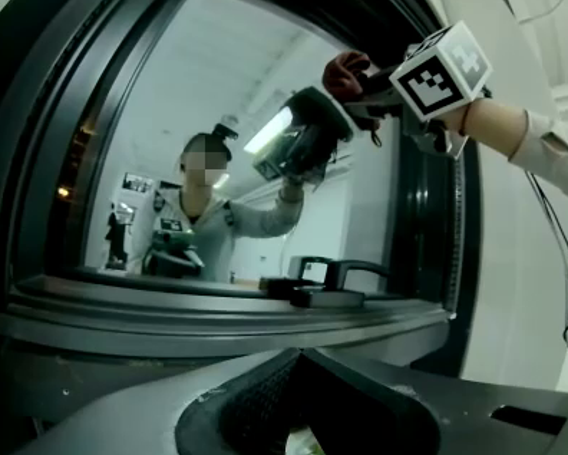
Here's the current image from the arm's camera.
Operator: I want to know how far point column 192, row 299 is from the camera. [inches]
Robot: Approximately 7.7 in.
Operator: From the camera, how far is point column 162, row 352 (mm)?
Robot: Approximately 124 mm.
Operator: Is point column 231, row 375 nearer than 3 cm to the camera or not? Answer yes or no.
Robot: No
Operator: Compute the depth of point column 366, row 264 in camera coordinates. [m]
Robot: I'd estimate 0.293 m.
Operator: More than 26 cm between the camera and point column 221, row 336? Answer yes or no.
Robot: No
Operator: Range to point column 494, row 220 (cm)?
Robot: The camera is 38.9 cm from point column 494, row 220.
